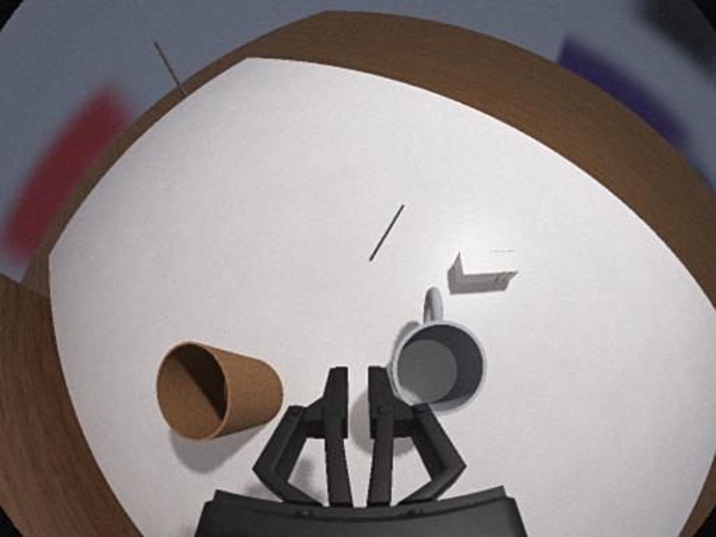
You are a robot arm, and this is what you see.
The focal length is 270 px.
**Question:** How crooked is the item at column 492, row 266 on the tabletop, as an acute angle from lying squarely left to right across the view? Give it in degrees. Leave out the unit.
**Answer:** 1

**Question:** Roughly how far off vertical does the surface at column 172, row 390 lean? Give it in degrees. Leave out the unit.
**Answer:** 0

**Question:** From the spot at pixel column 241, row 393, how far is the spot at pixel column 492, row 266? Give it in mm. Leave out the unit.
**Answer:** 257

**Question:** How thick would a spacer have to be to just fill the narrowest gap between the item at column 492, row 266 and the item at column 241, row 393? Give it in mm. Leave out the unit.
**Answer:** 213

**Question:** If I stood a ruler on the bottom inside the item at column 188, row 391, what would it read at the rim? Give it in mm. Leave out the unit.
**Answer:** 102

